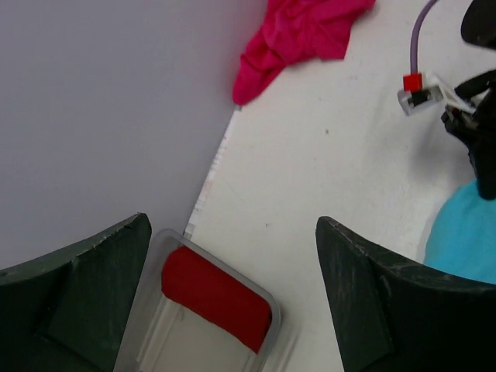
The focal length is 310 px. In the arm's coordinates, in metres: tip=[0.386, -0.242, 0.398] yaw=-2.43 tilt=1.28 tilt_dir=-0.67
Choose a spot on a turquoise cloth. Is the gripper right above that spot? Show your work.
Turquoise cloth: pixel (460, 248)
Going straight down, the gripper lands at: (373, 274)
Error right in the image ≈ 0.112 m
Error up in the image ≈ 0.022 m
Image right, in the arm's axes = (cos(yaw), sin(yaw)) = (cos(-2.43), sin(-2.43)) = (-0.757, -0.653)
Image up, in the arm's axes = (-sin(yaw), cos(yaw)) = (0.653, -0.757)
Move = error right * image right + error up * image up = 0.112 * (-0.757, -0.653) + 0.022 * (0.653, -0.757) = (-0.070, -0.090) m
Target = tip + move = (0.386, -0.242) + (-0.070, -0.090) = (0.316, -0.332) m
Length of the move = sqrt((-0.070)^2 + (-0.090)^2) = 0.114 m
Lined up (within 0.02 m)? 0.114 >= 0.02, so no
